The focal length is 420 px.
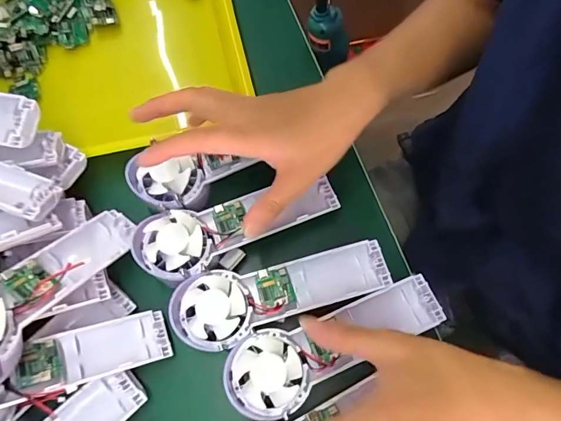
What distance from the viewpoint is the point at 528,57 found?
10.55 inches

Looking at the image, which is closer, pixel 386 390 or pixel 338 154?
pixel 386 390

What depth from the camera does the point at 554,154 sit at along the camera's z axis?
298mm

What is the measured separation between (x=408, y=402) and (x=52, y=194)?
0.297 meters

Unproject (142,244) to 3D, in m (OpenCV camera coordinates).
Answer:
(-0.118, 0.029, 0.360)

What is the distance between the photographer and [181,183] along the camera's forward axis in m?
0.365

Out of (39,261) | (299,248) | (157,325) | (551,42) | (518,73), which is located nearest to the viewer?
(551,42)

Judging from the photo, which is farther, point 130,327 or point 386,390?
point 130,327

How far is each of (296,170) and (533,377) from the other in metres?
0.207

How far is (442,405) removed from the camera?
0.822 feet

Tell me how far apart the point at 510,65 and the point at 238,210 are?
231mm

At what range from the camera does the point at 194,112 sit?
0.326 meters

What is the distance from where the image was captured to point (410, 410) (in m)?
0.249

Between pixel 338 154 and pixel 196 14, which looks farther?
pixel 196 14

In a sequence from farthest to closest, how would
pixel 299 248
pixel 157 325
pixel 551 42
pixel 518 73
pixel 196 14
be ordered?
pixel 196 14 → pixel 299 248 → pixel 157 325 → pixel 518 73 → pixel 551 42

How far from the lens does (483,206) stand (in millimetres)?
400

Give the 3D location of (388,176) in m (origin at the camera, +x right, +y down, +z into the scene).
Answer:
(0.130, -0.041, 0.508)

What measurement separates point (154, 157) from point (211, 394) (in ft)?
0.704

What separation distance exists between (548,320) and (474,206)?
119mm

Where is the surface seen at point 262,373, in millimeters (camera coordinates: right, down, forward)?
(-13, 118, 307)

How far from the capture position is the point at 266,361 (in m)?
0.311

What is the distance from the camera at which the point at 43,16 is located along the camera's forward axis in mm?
445
